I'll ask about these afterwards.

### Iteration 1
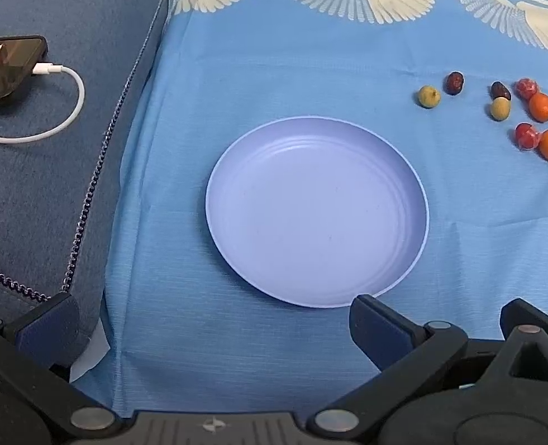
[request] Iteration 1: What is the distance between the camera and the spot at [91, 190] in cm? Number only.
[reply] 33.8

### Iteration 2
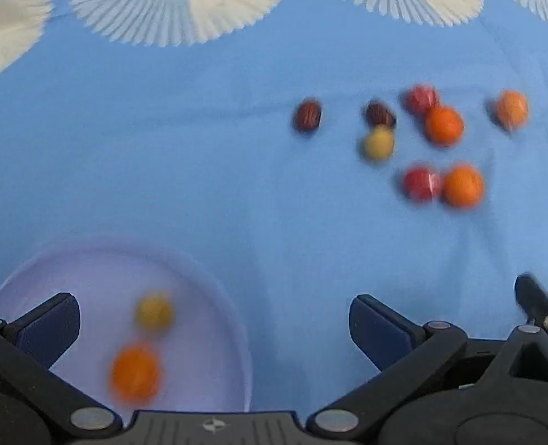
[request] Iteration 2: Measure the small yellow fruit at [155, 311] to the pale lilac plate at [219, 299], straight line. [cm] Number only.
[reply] 4.4
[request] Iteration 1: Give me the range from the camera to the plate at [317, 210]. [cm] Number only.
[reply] 38.4

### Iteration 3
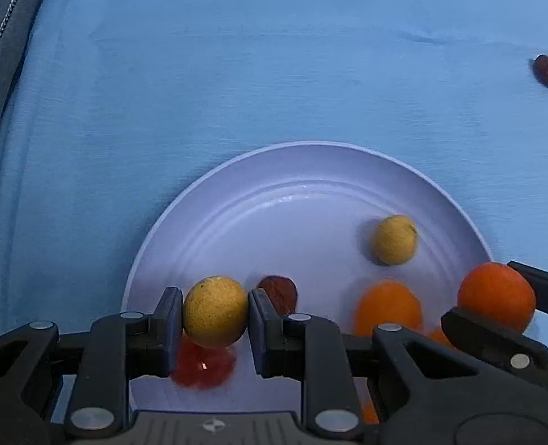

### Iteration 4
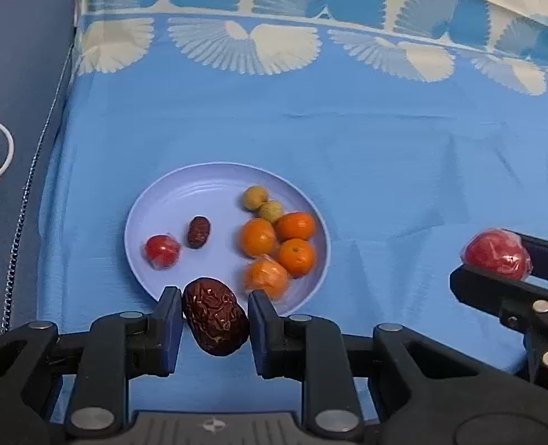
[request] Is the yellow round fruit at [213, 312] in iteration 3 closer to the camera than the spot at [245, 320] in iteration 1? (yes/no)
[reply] yes
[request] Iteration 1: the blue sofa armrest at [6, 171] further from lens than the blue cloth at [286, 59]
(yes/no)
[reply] no
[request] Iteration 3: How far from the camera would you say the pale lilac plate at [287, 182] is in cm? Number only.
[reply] 23.0
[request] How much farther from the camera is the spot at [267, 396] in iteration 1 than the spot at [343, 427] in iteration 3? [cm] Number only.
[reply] 24.2
